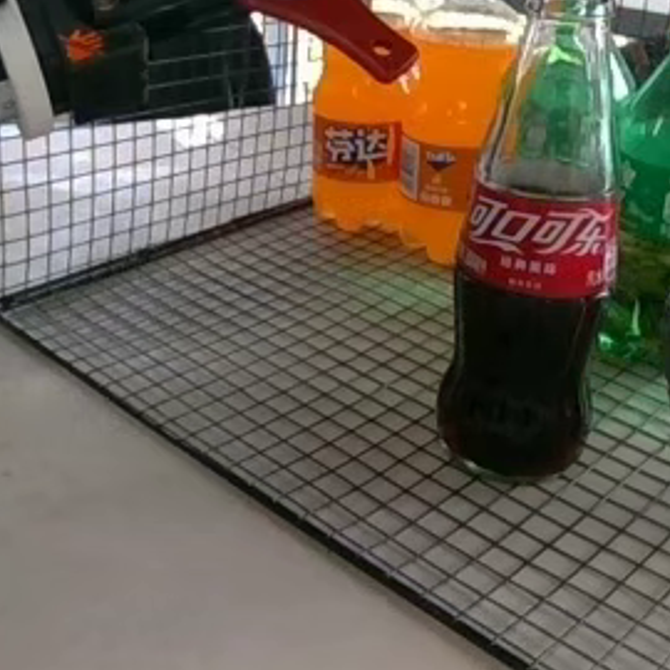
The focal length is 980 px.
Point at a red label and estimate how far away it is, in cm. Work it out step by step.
Pixel: (522, 244)
Endpoints: (461, 234), (614, 252)
Size in pixels = √((614 - 461)² + (252 - 234)²) = 154 px
Real size ≈ 4.9 cm
Distance from the camera = focal length × real size / size in pixels = 980 × 4.9 / 154 = 31.2 cm
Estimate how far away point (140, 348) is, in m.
0.430
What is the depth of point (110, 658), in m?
0.278
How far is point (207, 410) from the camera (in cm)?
38.5
